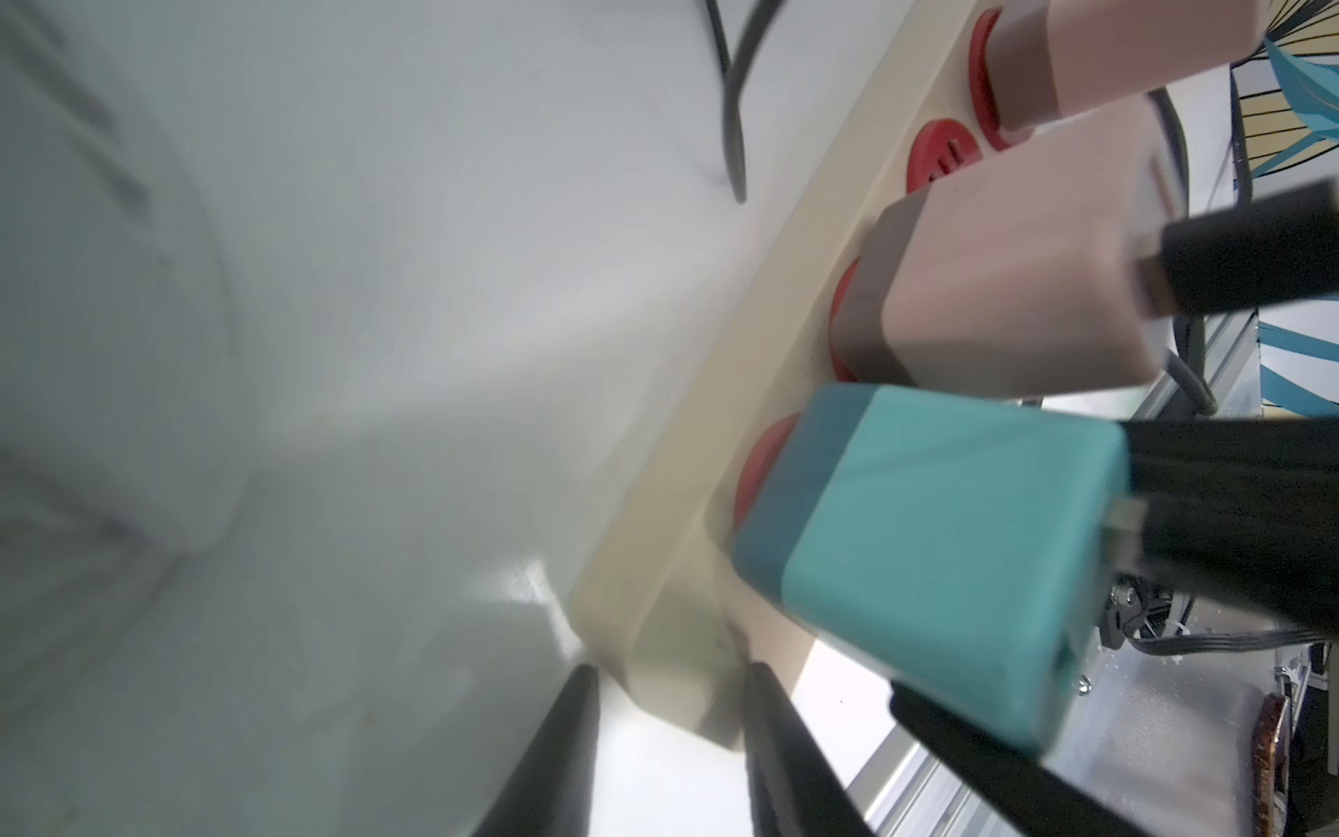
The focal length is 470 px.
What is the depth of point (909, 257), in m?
0.091
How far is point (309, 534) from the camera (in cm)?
8.3
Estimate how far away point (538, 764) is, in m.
0.068
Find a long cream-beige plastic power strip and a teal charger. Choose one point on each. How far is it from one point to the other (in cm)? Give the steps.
Long cream-beige plastic power strip: pixel (671, 623), depth ≈ 9.1 cm
Teal charger: pixel (918, 536), depth ≈ 6.9 cm
Difference across the image ≈ 4.2 cm
Depth difference = 9.1 − 6.9 = 2.2 cm
Straight-line distance = √(difference across the image² + depth difference²) = √(4.2² + 2.2²) = 4.7 cm
